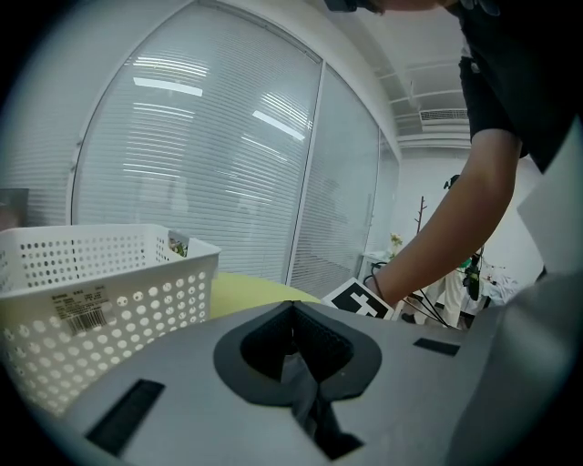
Q: i need the depth for the table at pixel (250, 292)
Report lengths in inches. Roughly is fine. Write numbers in words.
A: Seventeen inches.
Q: i need the depth for the spot at pixel (341, 192)
Report lengths in inches. Roughly is fine. Write numbers in words.
A: Forty inches.
Q: i need the depth for the spot at pixel (240, 178)
Report lengths in inches. Roughly is fine. Write numbers in words.
A: Twenty-three inches.
Q: i need the depth for the spot at pixel (359, 190)
Report lengths in inches. Roughly is fine. Write numbers in words.
A: Forty-six inches.
Q: i need the depth for the spot at pixel (298, 250)
Report lengths in inches. Roughly is fine. Write numbers in words.
A: Thirty-four inches.
Q: i need the depth for the spot at pixel (168, 207)
Report lengths in inches. Roughly is fine. Write numbers in words.
A: Seventeen inches.
